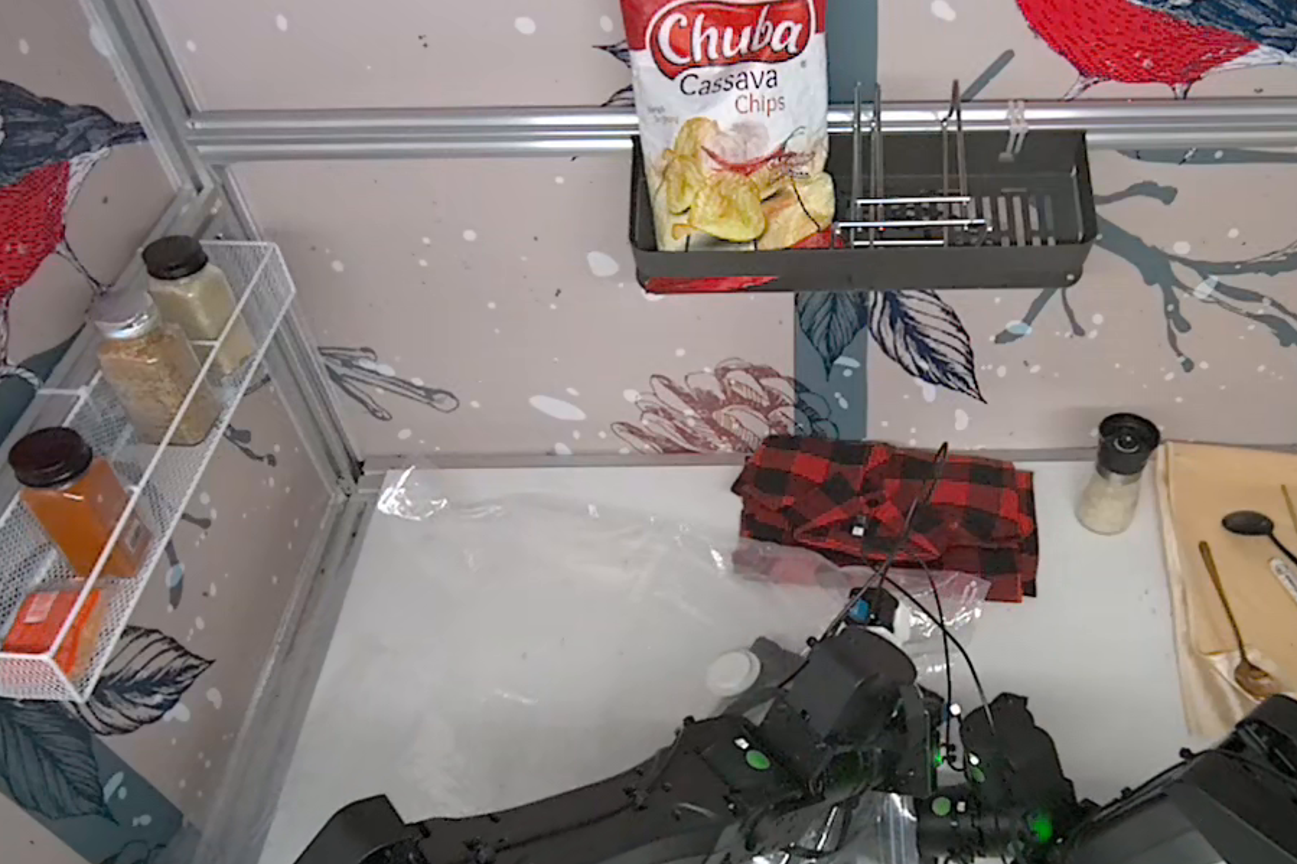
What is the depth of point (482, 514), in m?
1.148
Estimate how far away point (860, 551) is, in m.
1.132
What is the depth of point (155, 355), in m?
0.760
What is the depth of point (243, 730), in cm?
107.2
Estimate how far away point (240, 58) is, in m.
0.924
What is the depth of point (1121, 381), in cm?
123.9
